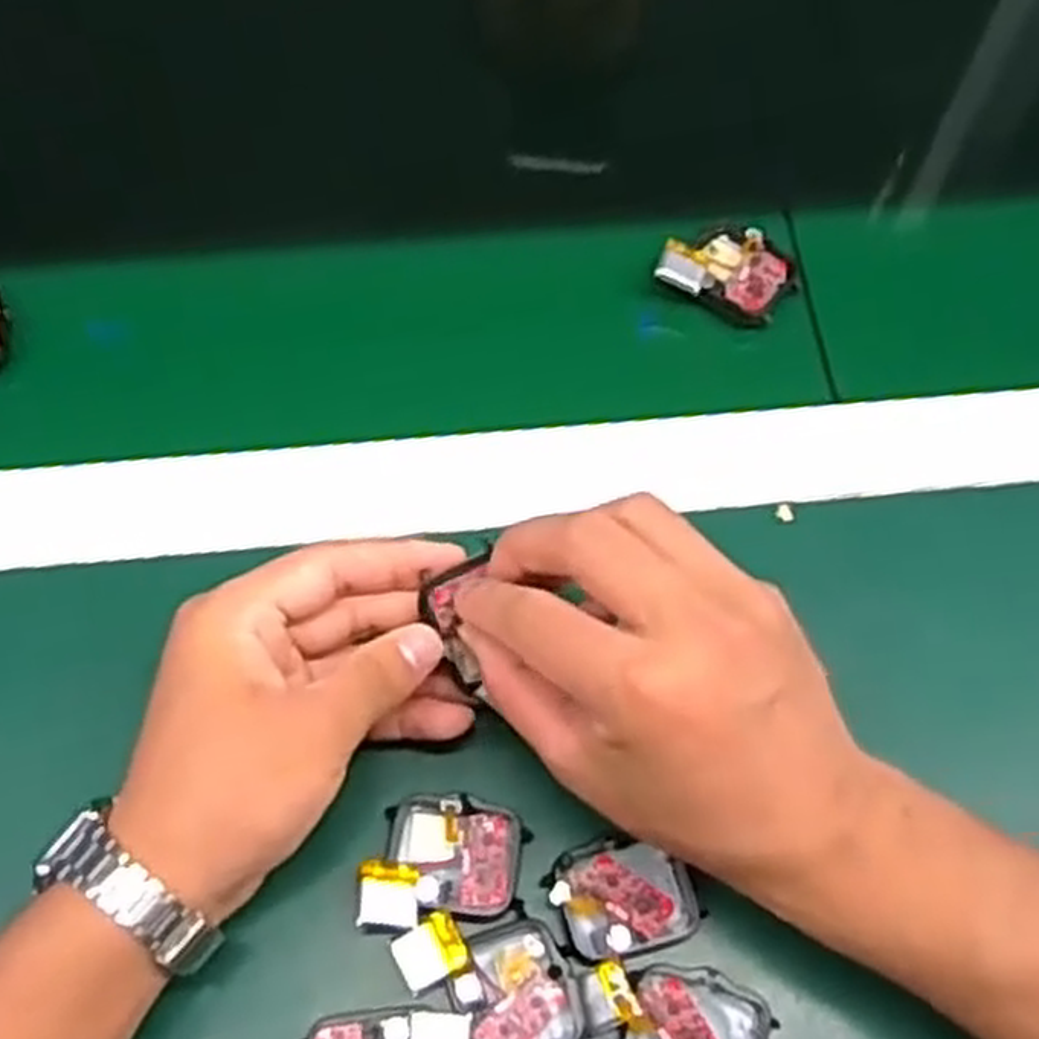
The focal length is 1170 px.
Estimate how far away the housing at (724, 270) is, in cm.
48.4
